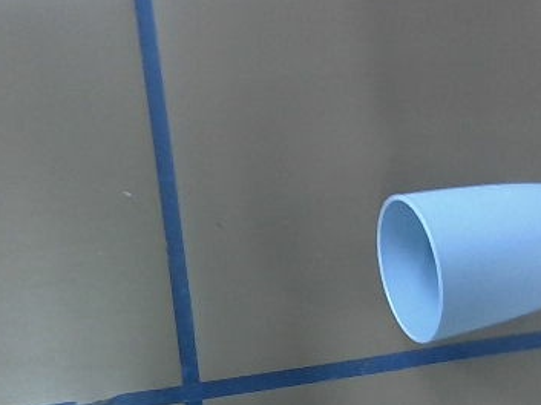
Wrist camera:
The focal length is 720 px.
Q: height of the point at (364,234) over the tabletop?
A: around 0.0 centimetres
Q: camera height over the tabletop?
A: around 40.5 centimetres
